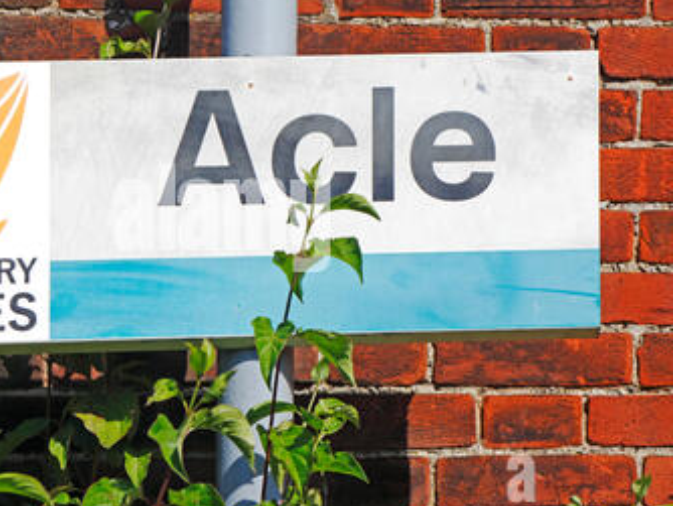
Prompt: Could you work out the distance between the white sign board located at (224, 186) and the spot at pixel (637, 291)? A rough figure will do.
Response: 0.6m.

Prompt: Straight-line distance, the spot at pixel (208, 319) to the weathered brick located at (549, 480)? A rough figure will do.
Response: 0.5m.

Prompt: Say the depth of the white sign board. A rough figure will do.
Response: 1.2m.

